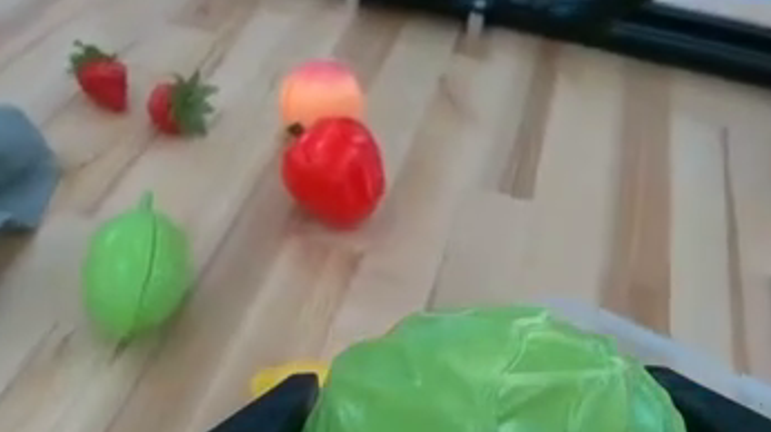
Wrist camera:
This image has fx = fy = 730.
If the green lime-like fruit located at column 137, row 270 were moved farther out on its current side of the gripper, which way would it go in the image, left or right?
left

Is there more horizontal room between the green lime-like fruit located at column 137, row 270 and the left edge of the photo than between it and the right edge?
no

